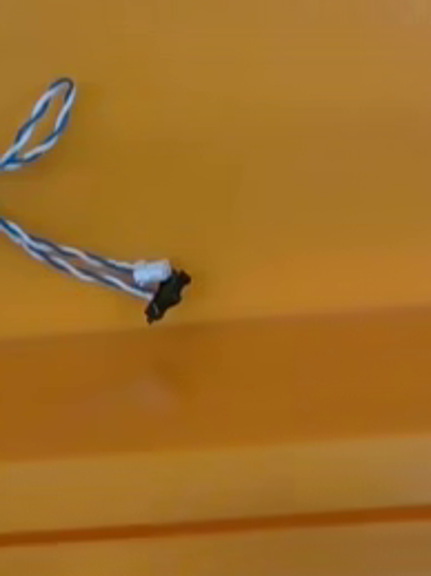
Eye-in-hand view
- What depth would a depth sensor at the camera report for the point at (56,305) (cm)? A rough figure will do.
- About 22 centimeters from the camera.
- Quick one: depth of the point at (396,503) (cm)? A rough figure will do.
- About 17 centimeters.
- Give me the depth of the point at (196,94). I need it in cm. A rough figure will do.
- It's about 21 centimeters away.
- Determine whether the point at (272,432) or the point at (105,343) is closer to the camera.
- Looks like the point at (272,432).
